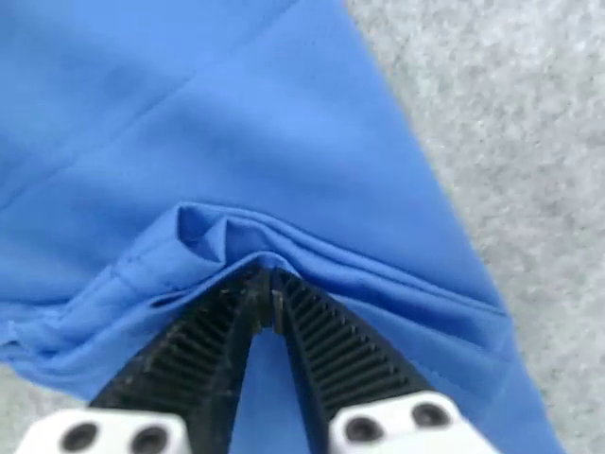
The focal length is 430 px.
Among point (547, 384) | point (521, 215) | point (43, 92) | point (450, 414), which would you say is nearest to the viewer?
point (450, 414)

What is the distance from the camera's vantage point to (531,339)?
14.1 centimetres

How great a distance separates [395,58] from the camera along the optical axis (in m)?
0.11

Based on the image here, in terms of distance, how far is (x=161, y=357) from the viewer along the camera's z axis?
0.09 m

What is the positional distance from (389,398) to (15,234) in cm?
9.9

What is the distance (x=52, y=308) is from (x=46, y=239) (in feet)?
0.07

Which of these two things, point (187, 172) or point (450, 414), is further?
point (187, 172)

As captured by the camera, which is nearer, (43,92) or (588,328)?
(43,92)

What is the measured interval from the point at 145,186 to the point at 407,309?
8.0cm

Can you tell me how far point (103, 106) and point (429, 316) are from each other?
104 mm

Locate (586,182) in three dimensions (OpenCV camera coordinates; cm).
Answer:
(8.3, -1.2, 12.3)

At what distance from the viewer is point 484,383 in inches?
5.35

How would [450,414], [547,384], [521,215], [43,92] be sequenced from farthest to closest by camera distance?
[547,384] > [521,215] > [43,92] > [450,414]

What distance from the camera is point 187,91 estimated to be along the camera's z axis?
101 millimetres

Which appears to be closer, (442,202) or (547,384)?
(442,202)

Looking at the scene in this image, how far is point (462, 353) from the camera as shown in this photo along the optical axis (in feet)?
0.43

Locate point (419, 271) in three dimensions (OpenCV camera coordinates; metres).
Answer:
(0.035, 0.014, 0.122)

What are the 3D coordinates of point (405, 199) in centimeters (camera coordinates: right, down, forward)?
(2.9, -0.6, 11.5)

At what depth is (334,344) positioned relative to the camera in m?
0.10

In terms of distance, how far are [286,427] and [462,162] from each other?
9.8 cm

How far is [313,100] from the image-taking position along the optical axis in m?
0.10

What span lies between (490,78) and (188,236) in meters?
0.09

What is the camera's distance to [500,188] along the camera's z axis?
4.80 inches
